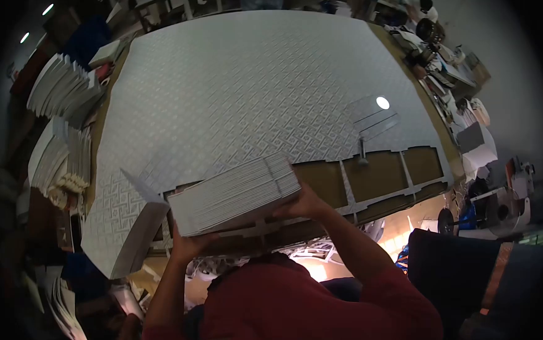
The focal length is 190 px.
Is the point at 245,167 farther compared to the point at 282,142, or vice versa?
the point at 282,142

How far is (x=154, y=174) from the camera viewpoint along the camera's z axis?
1.698ft

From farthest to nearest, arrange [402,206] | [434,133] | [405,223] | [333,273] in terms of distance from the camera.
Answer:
[405,223] → [333,273] → [434,133] → [402,206]

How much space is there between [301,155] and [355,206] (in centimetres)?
22.4

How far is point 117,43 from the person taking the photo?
0.659 meters

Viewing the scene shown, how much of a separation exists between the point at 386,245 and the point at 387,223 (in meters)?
0.202

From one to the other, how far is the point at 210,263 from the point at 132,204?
3.068 ft

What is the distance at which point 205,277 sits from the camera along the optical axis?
1.083 metres

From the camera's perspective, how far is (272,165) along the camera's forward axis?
0.396 m

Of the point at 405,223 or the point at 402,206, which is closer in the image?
the point at 402,206

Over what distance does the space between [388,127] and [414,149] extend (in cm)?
15.4

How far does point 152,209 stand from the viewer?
0.388 m

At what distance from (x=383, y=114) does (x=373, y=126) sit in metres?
0.094

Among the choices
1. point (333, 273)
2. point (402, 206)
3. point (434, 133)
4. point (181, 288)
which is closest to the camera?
point (181, 288)

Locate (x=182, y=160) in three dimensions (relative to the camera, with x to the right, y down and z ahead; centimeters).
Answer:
(-27.3, -3.0, 54.1)

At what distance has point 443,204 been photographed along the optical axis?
149.6cm

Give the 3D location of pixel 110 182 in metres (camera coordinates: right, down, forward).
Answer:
(-0.400, 0.029, 0.347)

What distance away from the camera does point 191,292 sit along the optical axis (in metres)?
1.106

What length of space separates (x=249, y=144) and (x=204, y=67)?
0.403 metres

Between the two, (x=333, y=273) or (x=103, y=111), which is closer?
(x=103, y=111)

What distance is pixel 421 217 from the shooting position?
57.62 inches

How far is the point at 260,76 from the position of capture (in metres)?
0.651

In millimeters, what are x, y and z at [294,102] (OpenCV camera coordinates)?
(78, -231, 622)
